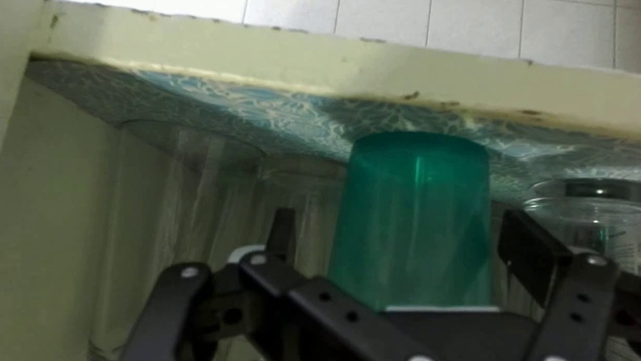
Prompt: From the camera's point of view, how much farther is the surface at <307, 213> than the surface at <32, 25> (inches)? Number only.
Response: 4.4

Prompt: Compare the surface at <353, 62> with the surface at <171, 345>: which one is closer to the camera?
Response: surface at <171, 345>

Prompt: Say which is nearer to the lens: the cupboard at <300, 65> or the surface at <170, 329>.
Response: surface at <170, 329>

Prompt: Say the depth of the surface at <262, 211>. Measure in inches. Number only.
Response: 9.6

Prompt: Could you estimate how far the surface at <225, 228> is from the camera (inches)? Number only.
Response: 9.6

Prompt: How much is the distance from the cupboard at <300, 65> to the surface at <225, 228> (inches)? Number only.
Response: 5.6

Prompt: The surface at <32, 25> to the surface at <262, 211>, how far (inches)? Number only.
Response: 5.8

